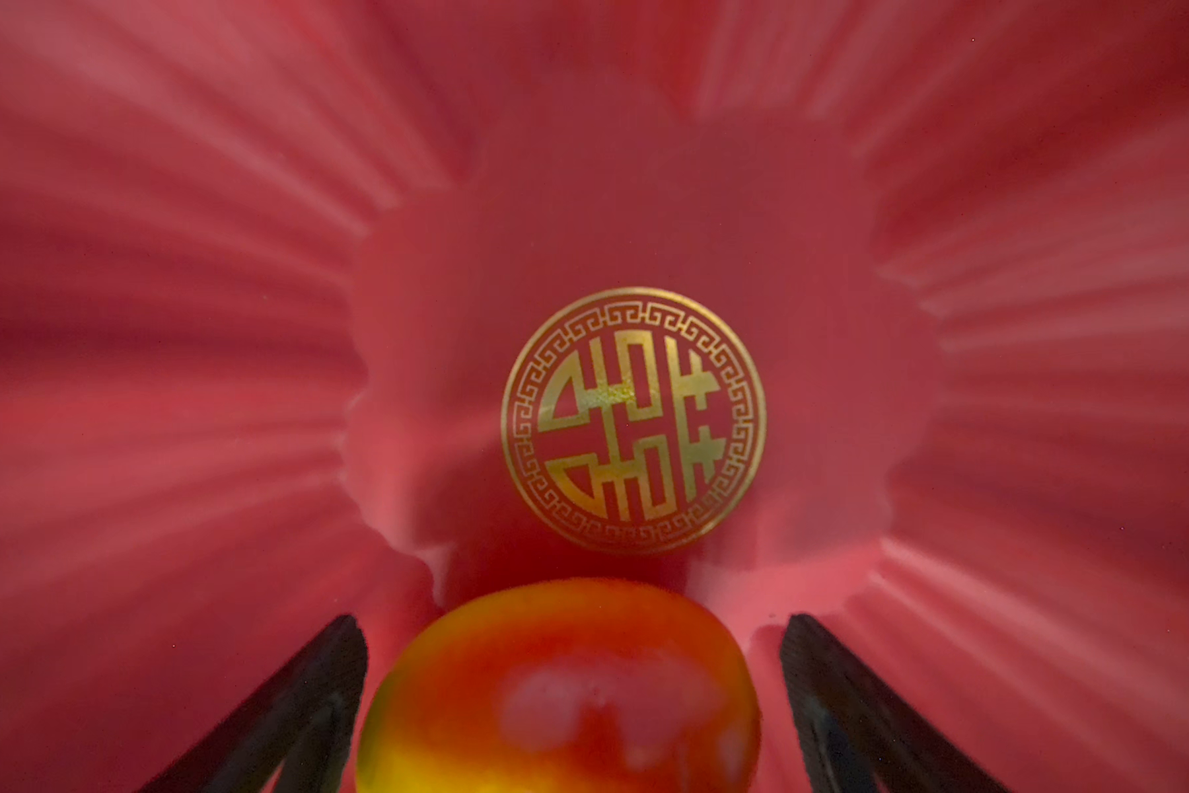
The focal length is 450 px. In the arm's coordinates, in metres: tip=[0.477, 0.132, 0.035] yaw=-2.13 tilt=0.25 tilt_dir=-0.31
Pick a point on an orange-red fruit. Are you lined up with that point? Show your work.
Orange-red fruit: pixel (570, 686)
Where the gripper would land: (575, 638)
Offset right in the picture ≈ 0.001 m
Offset up in the picture ≈ 0.009 m (as if seen from straight overhead; perspective puts the point's pixel below the landing spot)
Picture right, in the arm's axes = (cos(yaw), sin(yaw)) = (cos(-2.13), sin(-2.13)) = (-0.531, -0.848)
Picture up, in the arm's axes = (-sin(yaw), cos(yaw)) = (0.848, -0.531)
Move = offset right * picture right + offset up * picture up = 0.001 * (-0.531, -0.848) + 0.009 * (0.848, -0.531) = (0.007, -0.006) m
Goal = tip + move = (0.477, 0.132) + (0.007, -0.006) = (0.484, 0.126) m
Distance to move = sqrt(0.007^2 + (-0.006)^2) = 0.009 m
Lined up (within 0.02 m)? 0.009 < 0.02, so yes
